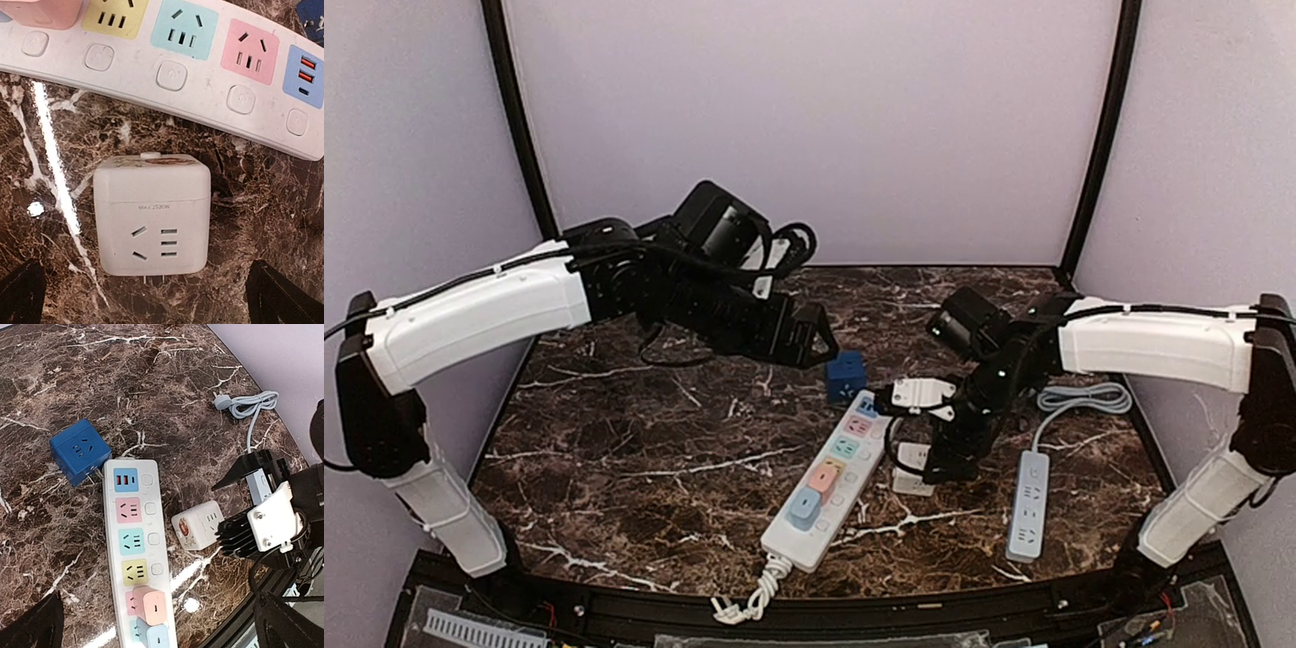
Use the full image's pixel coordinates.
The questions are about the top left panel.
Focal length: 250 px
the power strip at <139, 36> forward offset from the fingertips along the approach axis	0.082 m
